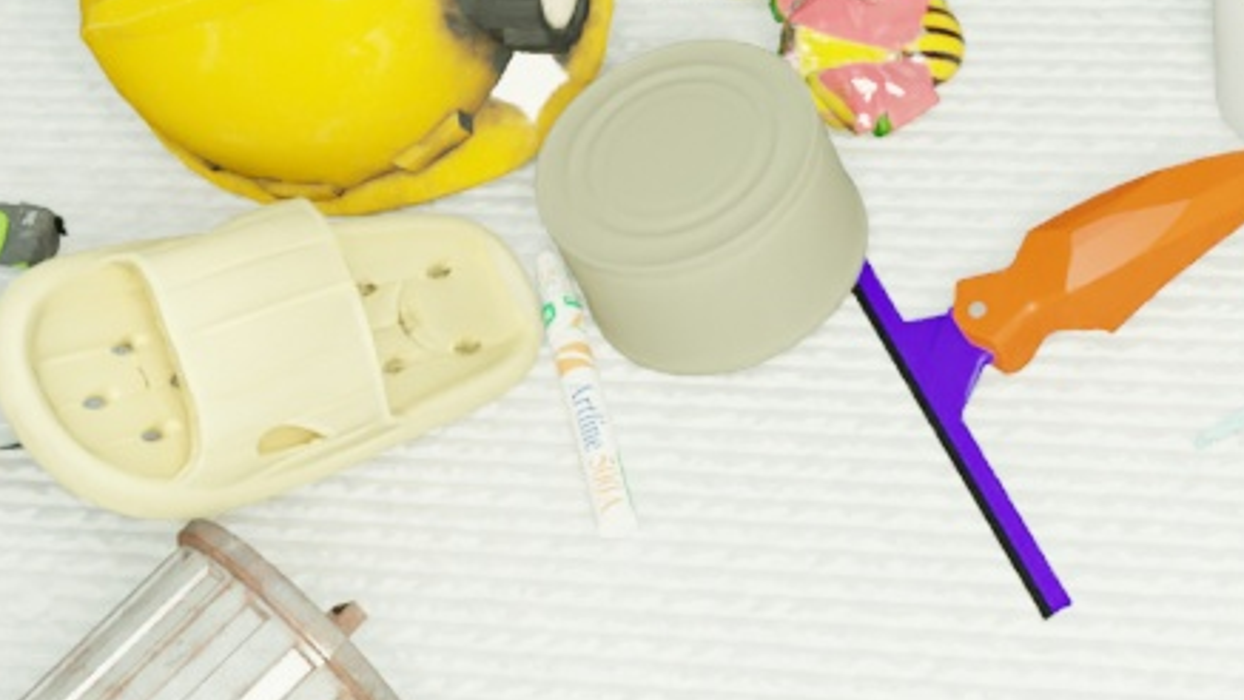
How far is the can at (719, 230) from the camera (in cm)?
110.3
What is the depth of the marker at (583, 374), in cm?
109.8
